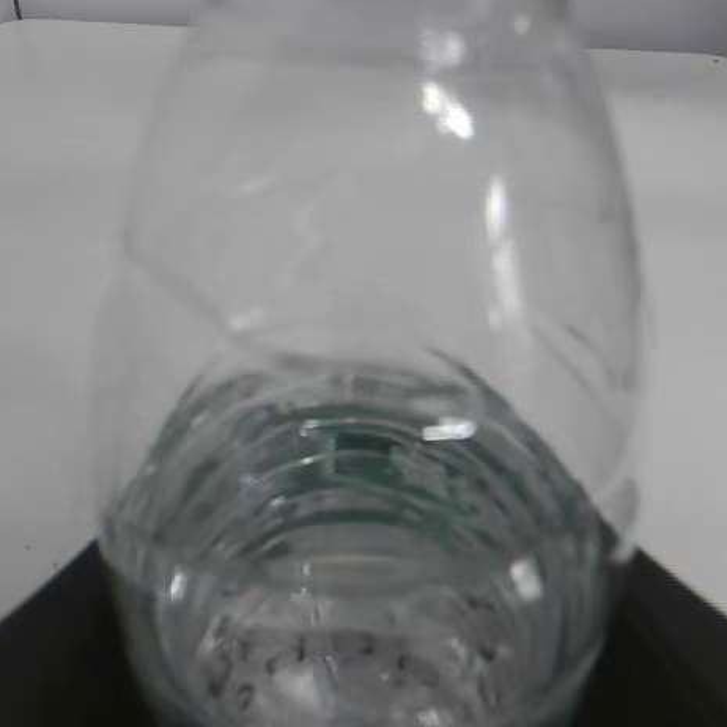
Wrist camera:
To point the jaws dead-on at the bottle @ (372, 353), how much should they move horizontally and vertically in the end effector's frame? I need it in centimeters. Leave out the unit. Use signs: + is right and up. 0.9, -3.7
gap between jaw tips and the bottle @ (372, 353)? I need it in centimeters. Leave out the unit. 16.8
